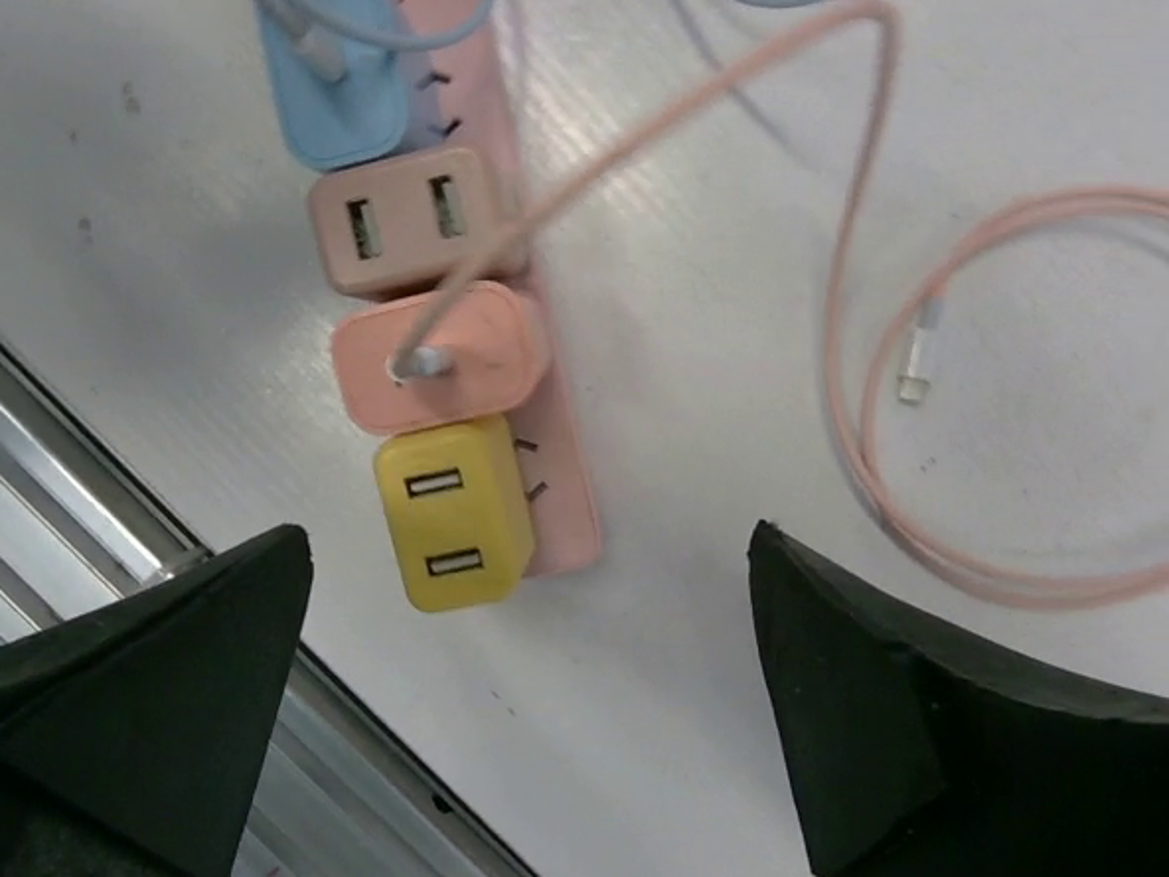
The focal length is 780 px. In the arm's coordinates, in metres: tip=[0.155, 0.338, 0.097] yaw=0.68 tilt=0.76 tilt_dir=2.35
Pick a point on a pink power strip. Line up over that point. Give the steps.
Pink power strip: pixel (557, 518)
Going straight down, the gripper lands at: (556, 491)
Gap right in the picture ≈ 0.001 m
Gap up in the picture ≈ -0.007 m
Picture right, in the arm's axes = (cos(yaw), sin(yaw)) = (cos(0.68), sin(0.68)) = (0.778, 0.629)
Picture up, in the arm's axes = (-sin(yaw), cos(yaw)) = (-0.629, 0.778)
Move = gap right × picture right + gap up × picture up = 0.001 × (0.778, 0.629) + (-0.007) × (-0.629, 0.778) = (0.005, -0.005) m
New position = tip + move = (0.155, 0.338) + (0.005, -0.005) = (0.160, 0.333) m
Length of the move = √(0.005² + (-0.005)²) = 0.007 m
Lined up before the move (within 0.02 m)? 0.007 < 0.02, so yes
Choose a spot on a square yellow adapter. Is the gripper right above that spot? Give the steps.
Square yellow adapter: pixel (451, 484)
Going straight down, the gripper lands at: (556, 491)
Gap right in the picture ≈ -0.019 m
Gap up in the picture ≈ 0.009 m
Picture right, in the arm's axes = (cos(yaw), sin(yaw)) = (cos(0.68), sin(0.68)) = (0.778, 0.629)
Picture up, in the arm's axes = (-sin(yaw), cos(yaw)) = (-0.629, 0.778)
Move = gap right × picture right + gap up × picture up = -0.019 × (0.778, 0.629) + 0.009 × (-0.629, 0.778) = (-0.020, -0.005) m
New position = tip + move = (0.155, 0.338) + (-0.020, -0.005) = (0.135, 0.333) m
Length of the move = √((-0.020)² + (-0.005)²) = 0.021 m
Lined up (within 0.02 m)? 0.021 ≥ 0.02, so no
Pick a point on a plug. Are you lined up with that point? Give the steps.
Plug: pixel (399, 218)
Going straight down, the gripper lands at: (556, 491)
Gap right in the picture ≈ -0.028 m
Gap up in the picture ≈ 0.065 m
Picture right, in the arm's axes = (cos(yaw), sin(yaw)) = (cos(0.68), sin(0.68)) = (0.778, 0.629)
Picture up, in the arm's axes = (-sin(yaw), cos(yaw)) = (-0.629, 0.778)
Move = gap right × picture right + gap up × picture up = -0.028 × (0.778, 0.629) + 0.065 × (-0.629, 0.778) = (-0.063, 0.033) m
New position = tip + move = (0.155, 0.338) + (-0.063, 0.033) = (0.092, 0.371) m
Length of the move = √((-0.063)² + 0.033²) = 0.071 m
Lined up (within 0.02 m)? 0.071 ≥ 0.02, so no
